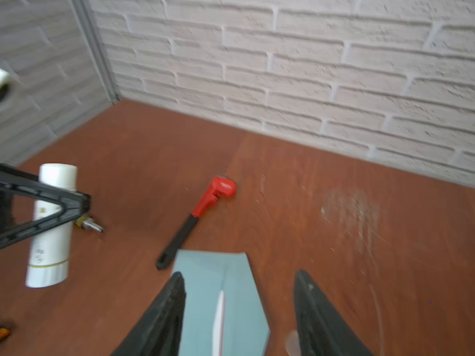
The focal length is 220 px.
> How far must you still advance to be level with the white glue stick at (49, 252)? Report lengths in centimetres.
6.3 cm forward.
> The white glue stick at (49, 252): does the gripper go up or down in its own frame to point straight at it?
It's down.
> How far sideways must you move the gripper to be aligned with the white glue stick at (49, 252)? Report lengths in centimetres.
About 14.9 cm left, I think.
